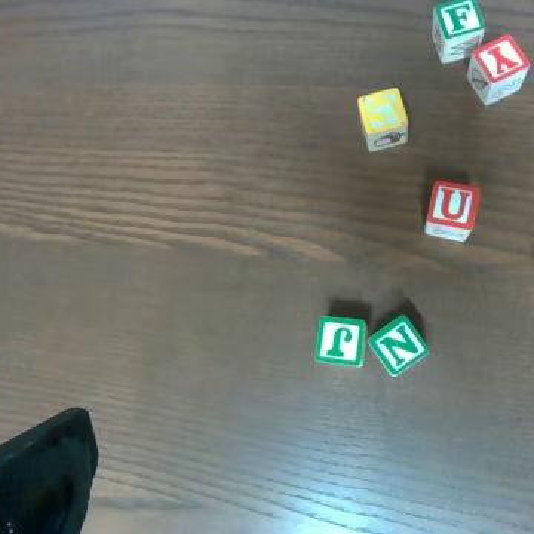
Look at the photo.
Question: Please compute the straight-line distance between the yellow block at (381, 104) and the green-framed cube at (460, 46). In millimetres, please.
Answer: 79 mm

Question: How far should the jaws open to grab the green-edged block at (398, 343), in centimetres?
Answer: 2.9 cm

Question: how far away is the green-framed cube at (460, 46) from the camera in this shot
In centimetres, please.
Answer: 35.8 cm

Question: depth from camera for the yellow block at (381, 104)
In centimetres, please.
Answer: 34.3 cm

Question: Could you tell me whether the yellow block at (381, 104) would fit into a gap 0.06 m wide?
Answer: yep

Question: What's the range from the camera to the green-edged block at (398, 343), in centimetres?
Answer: 30.9 cm

